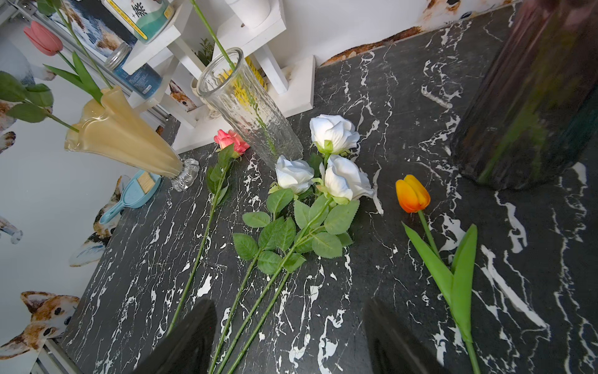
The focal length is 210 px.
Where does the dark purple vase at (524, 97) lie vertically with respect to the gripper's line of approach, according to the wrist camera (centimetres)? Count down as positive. -7.5
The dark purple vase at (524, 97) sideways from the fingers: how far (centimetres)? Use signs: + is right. 18.0
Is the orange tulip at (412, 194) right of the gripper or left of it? right
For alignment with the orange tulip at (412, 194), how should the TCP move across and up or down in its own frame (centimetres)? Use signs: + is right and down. (14.8, 3.2)
